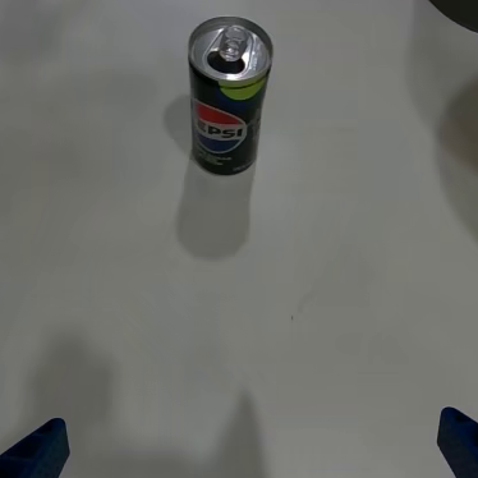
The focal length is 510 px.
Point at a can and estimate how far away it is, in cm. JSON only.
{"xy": [229, 68], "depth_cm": 29.3}
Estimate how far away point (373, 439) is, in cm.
32.4
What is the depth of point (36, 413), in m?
0.306
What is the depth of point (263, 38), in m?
0.302
